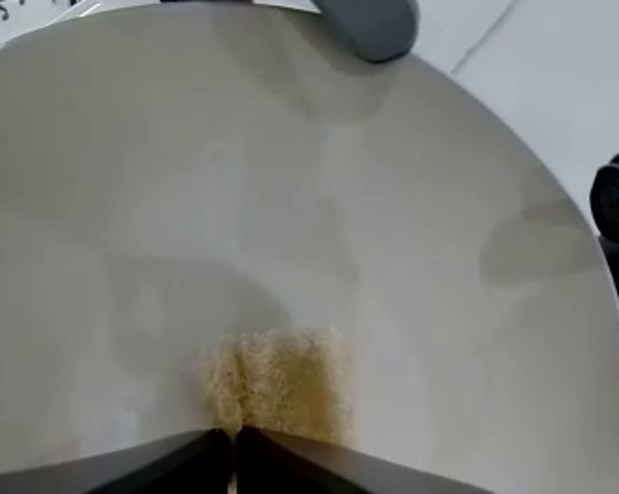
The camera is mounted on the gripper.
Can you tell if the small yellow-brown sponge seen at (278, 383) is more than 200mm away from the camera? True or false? False.
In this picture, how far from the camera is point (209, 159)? I'd say 10cm.
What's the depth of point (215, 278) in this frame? Around 10cm.
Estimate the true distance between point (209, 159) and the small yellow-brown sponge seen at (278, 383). roughly 9cm
